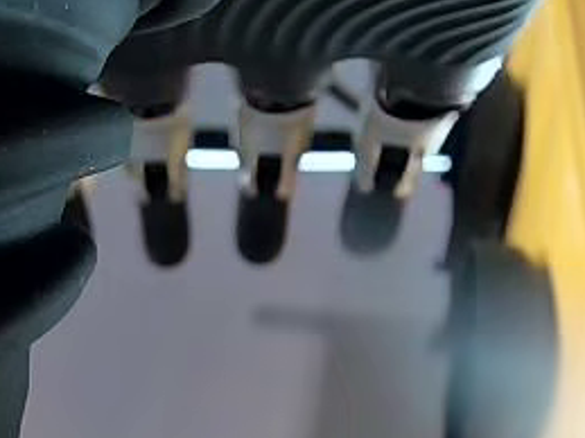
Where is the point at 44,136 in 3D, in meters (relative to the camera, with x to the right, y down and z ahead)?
(-0.023, -0.008, 0.062)

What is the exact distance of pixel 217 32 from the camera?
10.2 cm

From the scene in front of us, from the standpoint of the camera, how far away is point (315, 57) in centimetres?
11.1

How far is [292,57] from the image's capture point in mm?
110

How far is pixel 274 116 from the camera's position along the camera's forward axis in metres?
0.148

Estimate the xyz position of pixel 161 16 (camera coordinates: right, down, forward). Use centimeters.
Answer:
(-1.5, -2.2, 7.7)

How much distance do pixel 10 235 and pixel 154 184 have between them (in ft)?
0.323

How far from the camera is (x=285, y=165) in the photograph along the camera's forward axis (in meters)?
0.170

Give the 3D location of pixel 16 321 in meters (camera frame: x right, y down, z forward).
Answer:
(-0.028, 0.010, 0.065)

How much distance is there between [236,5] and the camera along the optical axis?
0.314 ft

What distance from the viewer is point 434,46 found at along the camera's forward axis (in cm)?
11.2

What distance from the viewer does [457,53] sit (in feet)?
0.378

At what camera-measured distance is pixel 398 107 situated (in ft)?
0.469
